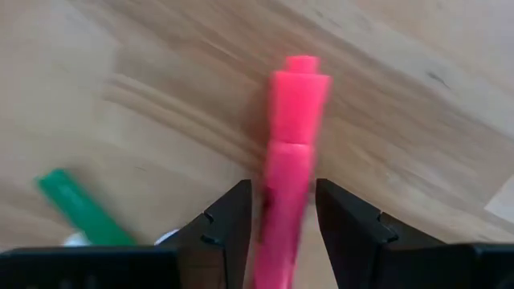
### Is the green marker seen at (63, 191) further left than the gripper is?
Yes.

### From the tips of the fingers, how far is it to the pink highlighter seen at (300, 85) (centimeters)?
4.4 cm.

